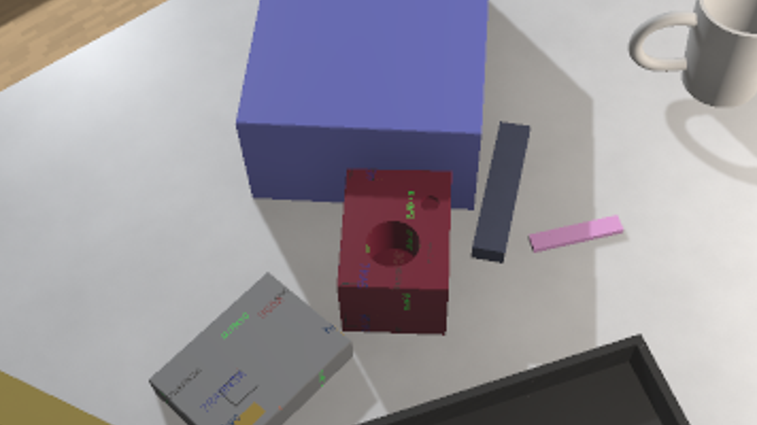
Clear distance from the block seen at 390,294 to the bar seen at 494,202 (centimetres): 1.6
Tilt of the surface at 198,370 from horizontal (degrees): 0
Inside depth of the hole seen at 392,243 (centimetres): 3.5
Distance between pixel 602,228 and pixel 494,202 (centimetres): 7.7
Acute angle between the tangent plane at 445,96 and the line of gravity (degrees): 90
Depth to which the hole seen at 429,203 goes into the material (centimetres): 0.4
